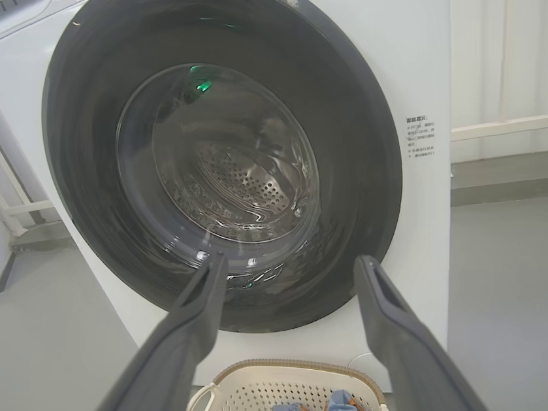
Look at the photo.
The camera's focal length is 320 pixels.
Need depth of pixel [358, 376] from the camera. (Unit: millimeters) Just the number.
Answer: 459
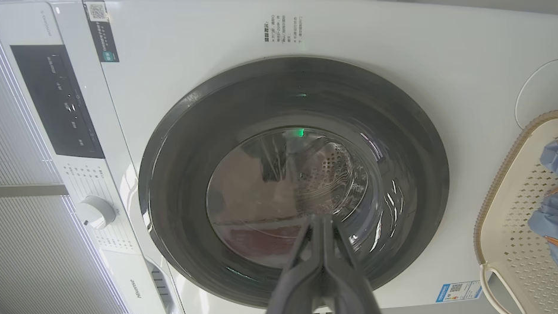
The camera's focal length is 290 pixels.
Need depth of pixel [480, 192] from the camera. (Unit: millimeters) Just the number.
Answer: 448
